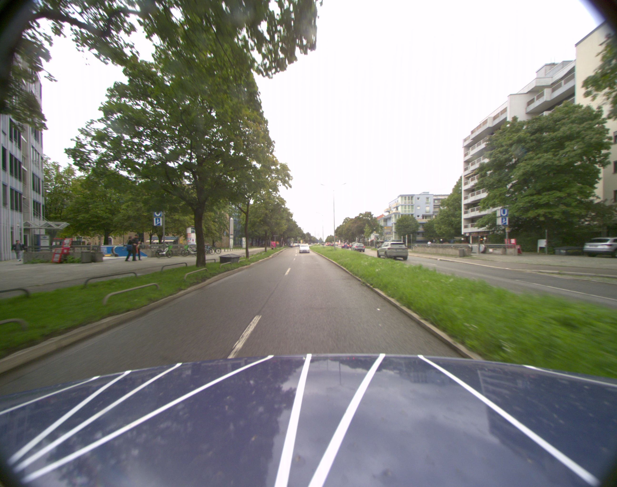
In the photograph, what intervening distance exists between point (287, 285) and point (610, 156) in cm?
3401

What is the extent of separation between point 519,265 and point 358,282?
1219 centimetres

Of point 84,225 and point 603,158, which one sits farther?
point 84,225

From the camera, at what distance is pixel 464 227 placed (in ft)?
140

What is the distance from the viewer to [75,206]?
107 ft

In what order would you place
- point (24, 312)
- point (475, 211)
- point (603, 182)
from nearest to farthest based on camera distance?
point (24, 312)
point (603, 182)
point (475, 211)

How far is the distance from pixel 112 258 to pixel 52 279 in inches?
430

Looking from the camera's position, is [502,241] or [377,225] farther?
[377,225]

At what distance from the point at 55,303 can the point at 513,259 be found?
23.9 m

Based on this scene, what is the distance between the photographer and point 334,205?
107 feet

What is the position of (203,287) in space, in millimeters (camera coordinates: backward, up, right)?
(-8480, -1613, -4174)

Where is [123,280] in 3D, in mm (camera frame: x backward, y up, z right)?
(-8228, -1322, -7078)

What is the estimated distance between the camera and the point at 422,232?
222 ft

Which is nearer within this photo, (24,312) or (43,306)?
(24,312)

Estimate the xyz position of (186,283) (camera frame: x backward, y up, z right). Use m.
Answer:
(-8.48, -1.47, -4.80)

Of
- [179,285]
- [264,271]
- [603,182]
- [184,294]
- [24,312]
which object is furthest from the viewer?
[603,182]

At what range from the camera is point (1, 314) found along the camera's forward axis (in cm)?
471

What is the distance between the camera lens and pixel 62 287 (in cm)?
739

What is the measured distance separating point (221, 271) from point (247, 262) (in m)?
6.56

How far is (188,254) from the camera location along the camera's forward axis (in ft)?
66.5

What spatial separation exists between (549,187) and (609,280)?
1913cm

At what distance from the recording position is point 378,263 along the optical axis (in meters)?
11.5

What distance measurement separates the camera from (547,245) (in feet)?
66.5
